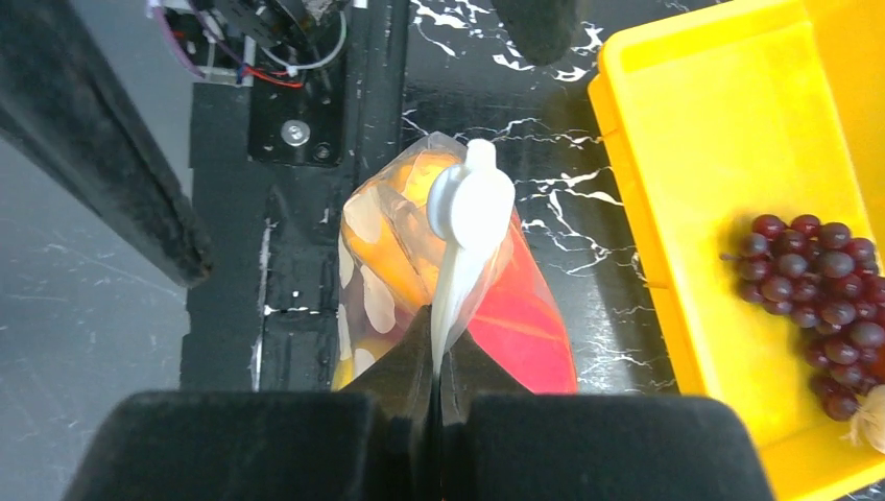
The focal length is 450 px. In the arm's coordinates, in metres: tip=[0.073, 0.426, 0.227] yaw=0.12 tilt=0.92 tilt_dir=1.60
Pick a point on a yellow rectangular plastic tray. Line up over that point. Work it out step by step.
Yellow rectangular plastic tray: pixel (710, 157)
Where the gripper would land: (406, 291)
Error right in the image: about 0.261 m
Error up in the image: about 0.113 m
Image right, in the arm's axes = (cos(yaw), sin(yaw)) = (cos(0.12), sin(0.12)) = (0.993, 0.120)
Image up, in the arm's axes = (-sin(yaw), cos(yaw)) = (-0.120, 0.993)
Move = error right * image right + error up * image up = 0.261 * (0.993, 0.120) + 0.113 * (-0.120, 0.993) = (0.246, 0.144) m
New position = tip + move = (0.073, 0.426) + (0.246, 0.144) = (0.319, 0.570) m
Distance to move = sqrt(0.246^2 + 0.144^2) = 0.285 m
Lined up before the move (within 0.02 m)? 0.285 >= 0.02, so no
